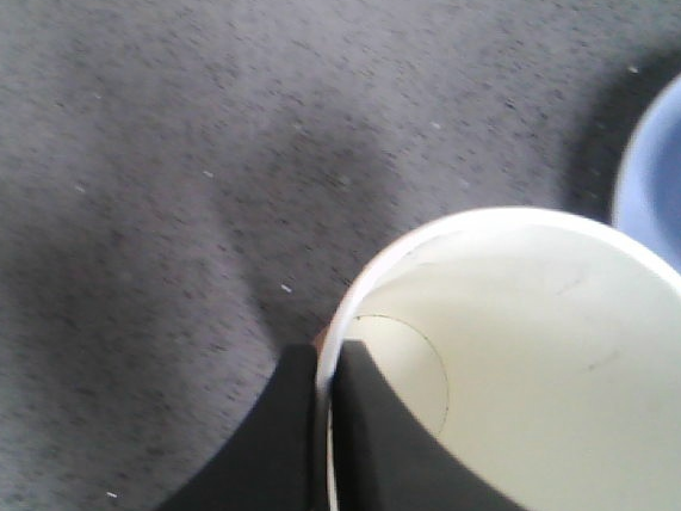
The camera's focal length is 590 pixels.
Let me know the depth of the brown paper cup at 550,365. Use centimeters. Round it.
=> The brown paper cup at 550,365 is at a depth of 15 cm.
Estimate how far from the lens the surface at 122,445 is. Use centimeters. Round it.
=> The estimated depth of the surface at 122,445 from the camera is 24 cm.
what depth is the plate at 669,188 at
Use centimeters. Round it.
=> The range from the camera to the plate at 669,188 is 29 cm.
Compare the depth of the surface at 198,204 and the surface at 320,386. Which is farther?
=> Comparing how far the surface at 198,204 and the surface at 320,386 are from the camera, the farther is the surface at 198,204.
Estimate depth: the surface at 5,197. Use centimeters. Round it.
=> Relative to the camera, the surface at 5,197 sits at a depth of 26 cm.
